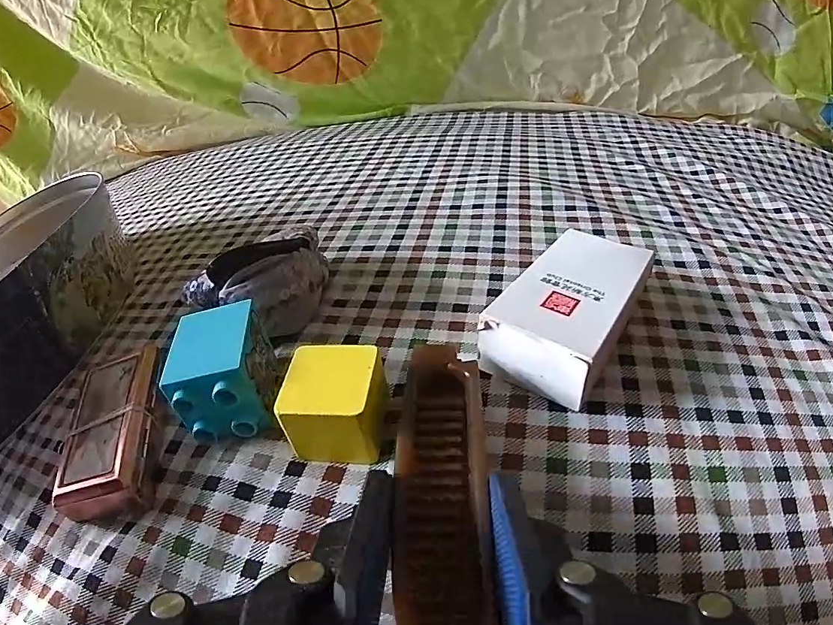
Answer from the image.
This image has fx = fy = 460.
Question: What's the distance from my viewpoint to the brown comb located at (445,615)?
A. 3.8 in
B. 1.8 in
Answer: A

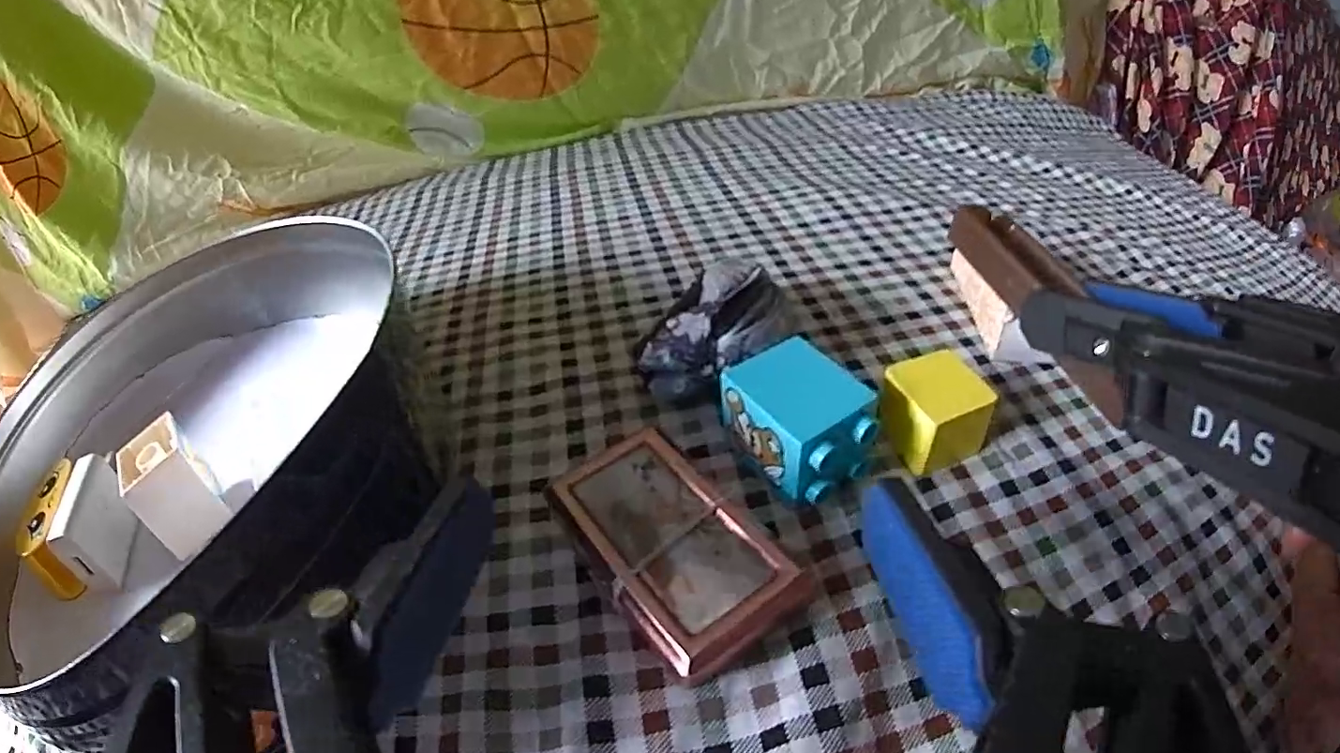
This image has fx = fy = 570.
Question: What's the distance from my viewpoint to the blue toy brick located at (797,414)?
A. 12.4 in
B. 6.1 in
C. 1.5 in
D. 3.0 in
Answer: B

